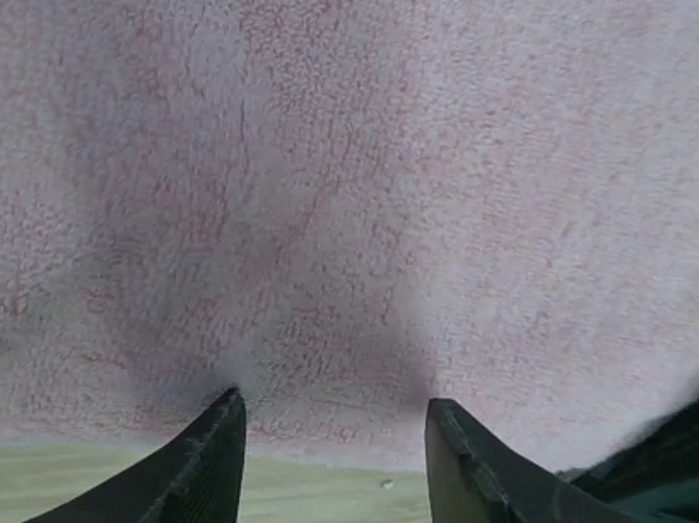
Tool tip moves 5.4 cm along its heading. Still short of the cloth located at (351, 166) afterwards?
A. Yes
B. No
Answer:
B. No
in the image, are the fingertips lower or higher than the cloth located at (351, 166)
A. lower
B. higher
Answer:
A. lower
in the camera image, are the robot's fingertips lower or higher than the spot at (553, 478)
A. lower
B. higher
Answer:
B. higher
